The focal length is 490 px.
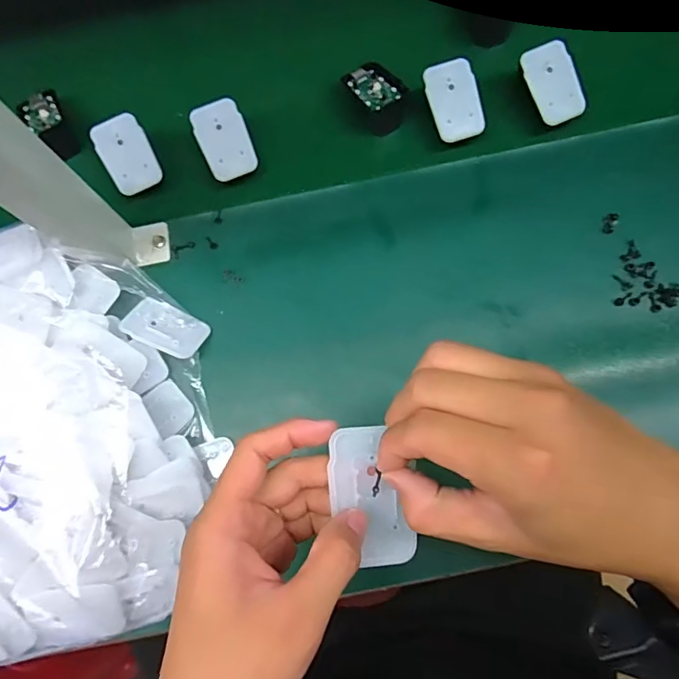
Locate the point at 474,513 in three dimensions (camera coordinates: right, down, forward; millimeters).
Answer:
(59, 76, 214)

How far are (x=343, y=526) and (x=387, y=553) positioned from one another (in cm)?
3.8

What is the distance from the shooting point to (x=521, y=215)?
44.3 cm

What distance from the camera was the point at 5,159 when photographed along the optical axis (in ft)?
1.058

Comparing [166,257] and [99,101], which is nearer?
[166,257]

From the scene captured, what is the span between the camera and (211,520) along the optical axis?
22.0 cm

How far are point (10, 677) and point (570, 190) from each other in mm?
874

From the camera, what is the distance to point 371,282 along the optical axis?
431mm

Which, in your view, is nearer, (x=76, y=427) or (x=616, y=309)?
(x=76, y=427)

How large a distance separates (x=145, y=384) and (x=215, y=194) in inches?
7.56

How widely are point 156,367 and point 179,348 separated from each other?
0.028m

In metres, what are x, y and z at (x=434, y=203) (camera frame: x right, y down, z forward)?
(0.084, -0.121, 0.436)

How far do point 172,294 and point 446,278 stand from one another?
0.805ft

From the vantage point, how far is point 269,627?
0.657ft

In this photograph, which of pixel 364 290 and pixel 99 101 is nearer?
pixel 364 290

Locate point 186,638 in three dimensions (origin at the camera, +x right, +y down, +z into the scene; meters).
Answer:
(-0.065, 0.128, 0.211)

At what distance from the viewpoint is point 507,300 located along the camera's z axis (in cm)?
42.8

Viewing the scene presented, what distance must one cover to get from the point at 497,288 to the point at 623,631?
0.267m

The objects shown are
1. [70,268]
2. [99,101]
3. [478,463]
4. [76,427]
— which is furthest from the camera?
[99,101]

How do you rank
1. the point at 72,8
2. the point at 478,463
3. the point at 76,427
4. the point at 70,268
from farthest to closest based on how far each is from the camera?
the point at 72,8
the point at 70,268
the point at 76,427
the point at 478,463

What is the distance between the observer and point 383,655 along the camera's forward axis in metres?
0.398

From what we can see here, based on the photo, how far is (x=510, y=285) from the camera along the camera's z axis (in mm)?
431

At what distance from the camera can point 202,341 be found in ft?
1.397
